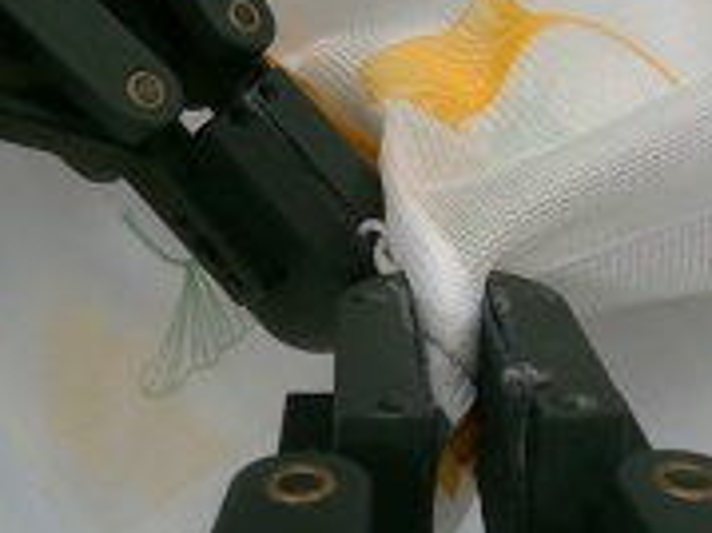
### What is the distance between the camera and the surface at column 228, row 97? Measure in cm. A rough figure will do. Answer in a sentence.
In camera coordinates, the surface at column 228, row 97 has a depth of 12 centimetres.

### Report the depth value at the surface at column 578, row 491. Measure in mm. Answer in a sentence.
Seen from the camera, the surface at column 578, row 491 lies at a depth of 76 millimetres.

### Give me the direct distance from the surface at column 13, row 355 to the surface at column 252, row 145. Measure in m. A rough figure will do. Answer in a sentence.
The vector from the surface at column 13, row 355 to the surface at column 252, row 145 has a length of 0.12 metres.

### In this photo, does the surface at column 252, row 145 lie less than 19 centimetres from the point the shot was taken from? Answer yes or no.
Yes.

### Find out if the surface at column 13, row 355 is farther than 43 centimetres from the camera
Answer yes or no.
No.

